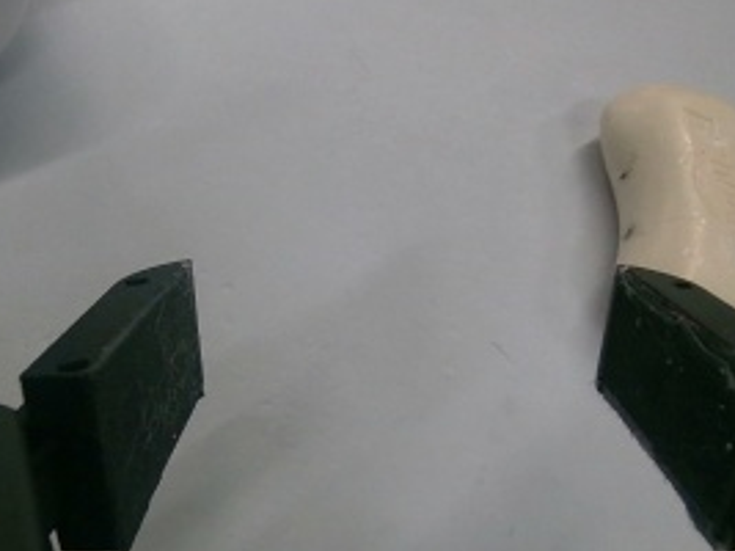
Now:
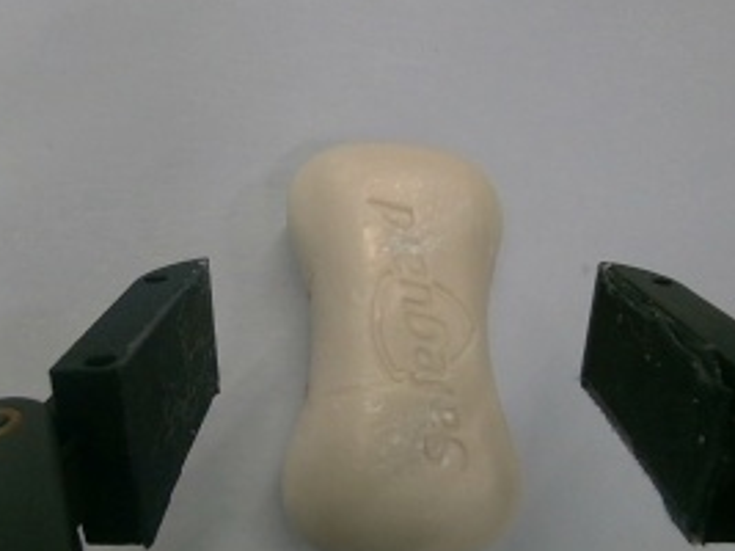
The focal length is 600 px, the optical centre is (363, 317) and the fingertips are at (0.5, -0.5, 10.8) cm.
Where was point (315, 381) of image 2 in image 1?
[641, 220]
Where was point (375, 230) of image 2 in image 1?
[690, 126]
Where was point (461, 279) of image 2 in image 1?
out of view
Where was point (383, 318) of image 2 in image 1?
[702, 177]
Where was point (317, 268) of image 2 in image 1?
[641, 150]
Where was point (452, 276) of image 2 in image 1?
out of view
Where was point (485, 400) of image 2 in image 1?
out of view
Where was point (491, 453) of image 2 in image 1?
out of view
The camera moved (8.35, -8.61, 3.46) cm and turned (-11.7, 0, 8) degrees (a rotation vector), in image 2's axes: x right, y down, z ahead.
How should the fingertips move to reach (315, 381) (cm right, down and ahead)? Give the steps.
Match in image 1: (641, 220)
Lens distortion: small
Corrected for the turn = (641, 220) rotated by (11.7, 0, -8) degrees = (633, 47)
Parallax in y = 47 - 381 = -334 px
Pixels from centre = 47 - 317 = -270 px
Depth = (focal length · move down - pixels from centre · move ahead) / parallax = (600 · (-8.61) - (-270) · 3.46) / (-334) = (-5166 - (-934.2)) / (-334) = -4231.8 / (-334) = 12.7 cm
Right of the camera = (x - centre x) · depth / focal length = (315 - 363) · 12.7 / 600 = -1.0 cm
Down from the camera = (y - centre y) · depth / focal length = (381 - 317) · 12.7 / 600 = 1.4 cm
Offset = (right, down, depth) - fingertips = (-1.0, 1.4, 12.7) - (0.5, -0.5, 10.8) = (-1.5, 1.9, 1.9) cm
Is that point where the fingertips would close? no
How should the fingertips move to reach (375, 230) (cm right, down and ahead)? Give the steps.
Match in image 1: (690, 126)
Lens distortion: small
Corrected for the turn = (690, 126) rotated by (11.7, 0, -8) degrees = (681, -71)
Parallax in x = 681 - 375 = 306 px
Pixels from centre = 681 - 363 = 318 px
Depth = (focal length · move right - pixels from centre · move ahead) / parallax = (600 · 8.35 - 318 · 3.46) / 306 = (5010 - 1100.28) / 306 = 3909.72 / 306 = 12.8 cm
Right of the camera = (x - centre x) · depth / focal length = (375 - 363) · 12.8 / 600 = 0.3 cm
Down from the camera = (y - centre y) · depth / focal length = (230 - 317) · 12.8 / 600 = -1.9 cm
Offset = (right, down, depth) - fingertips = (0.3, -1.9, 12.8) - (0.5, -0.5, 10.8) = (-0.2, -1.4, 2.0) cm
Is that point where the fingertips would close? no
